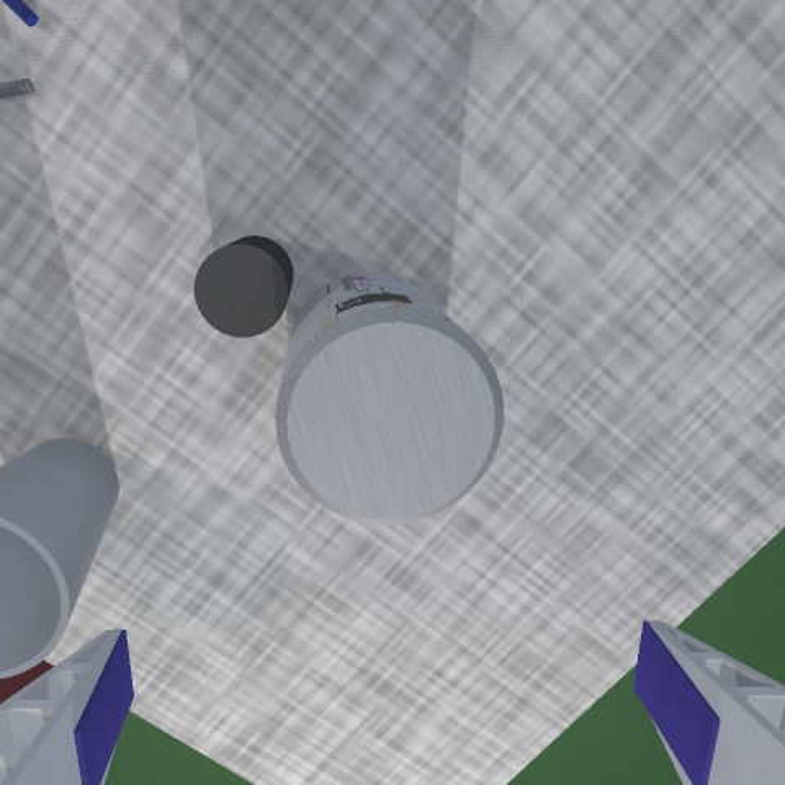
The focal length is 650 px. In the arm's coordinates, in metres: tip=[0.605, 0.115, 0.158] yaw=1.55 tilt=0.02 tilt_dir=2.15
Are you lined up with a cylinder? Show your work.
Cylinder: at (244, 287)
Where the gripper would land: (358, 476)
Gap right in the image ≈ -0.040 m
Gap up in the image ≈ 0.055 m
Image right, in the arm's axes = (cos(yaw), sin(yaw)) = (cos(1.55), sin(1.55)) = (0.021, 1.000)
Image up, in the arm's axes = (-sin(yaw), cos(yaw)) = (-1.000, 0.021)
Move = gap right * image right + gap up * image up = -0.040 * (0.021, 1.000) + 0.055 * (-1.000, 0.021) = (-0.056, -0.039) m
New position = tip + move = (0.605, 0.115) + (-0.056, -0.039) = (0.549, 0.076) m
Length of the move = sqrt((-0.056)^2 + (-0.039)^2) = 0.068 m
Lined up (within 0.02 m)? 0.068 >= 0.02, so no
